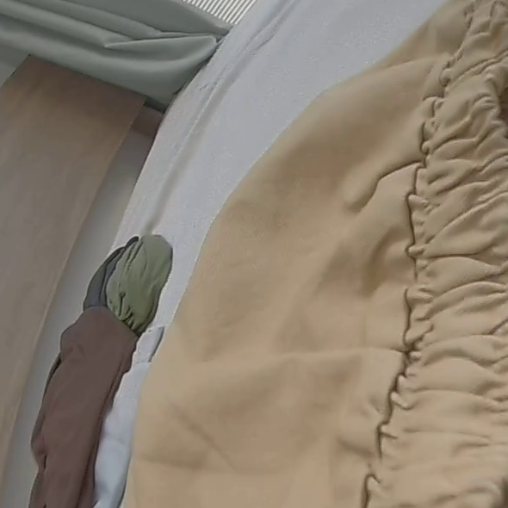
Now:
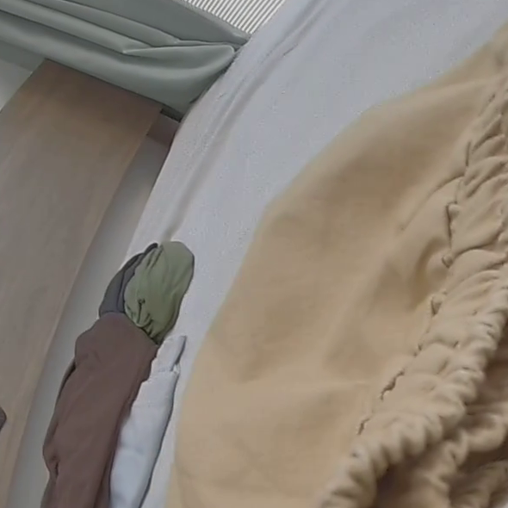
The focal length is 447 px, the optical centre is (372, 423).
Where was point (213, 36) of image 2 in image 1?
[197, 28]
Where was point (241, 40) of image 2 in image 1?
[224, 30]
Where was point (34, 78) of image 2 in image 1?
[18, 75]
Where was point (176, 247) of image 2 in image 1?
[155, 240]
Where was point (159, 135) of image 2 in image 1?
[143, 128]
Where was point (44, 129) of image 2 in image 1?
[28, 125]
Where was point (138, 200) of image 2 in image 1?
[122, 193]
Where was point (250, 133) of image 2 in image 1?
[226, 125]
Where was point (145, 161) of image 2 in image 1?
[129, 154]
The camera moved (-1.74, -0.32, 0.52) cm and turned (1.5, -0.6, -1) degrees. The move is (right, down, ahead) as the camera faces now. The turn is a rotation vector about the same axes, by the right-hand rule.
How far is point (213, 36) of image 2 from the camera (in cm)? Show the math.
Match in image 1: (197, 28)
Lens distortion: too large to triangulate
Depth ≈ 90.6 cm
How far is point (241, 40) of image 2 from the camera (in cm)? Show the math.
Match in image 1: (224, 30)
Lens distortion: too large to triangulate
Depth ≈ 93.0 cm
